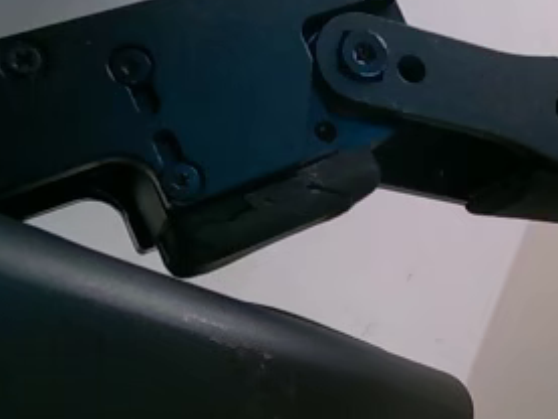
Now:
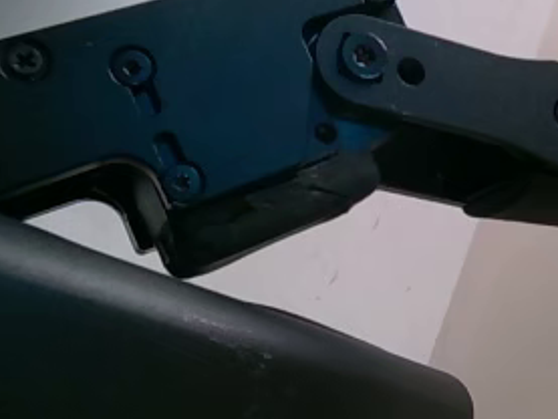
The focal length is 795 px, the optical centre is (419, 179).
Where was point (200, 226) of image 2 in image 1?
on the gripper
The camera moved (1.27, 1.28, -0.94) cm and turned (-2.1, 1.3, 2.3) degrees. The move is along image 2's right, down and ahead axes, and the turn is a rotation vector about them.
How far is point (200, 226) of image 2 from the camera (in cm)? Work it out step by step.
Match in image 1: it moves with the camera, so can't triangulate
Depth ~ 8.2 cm
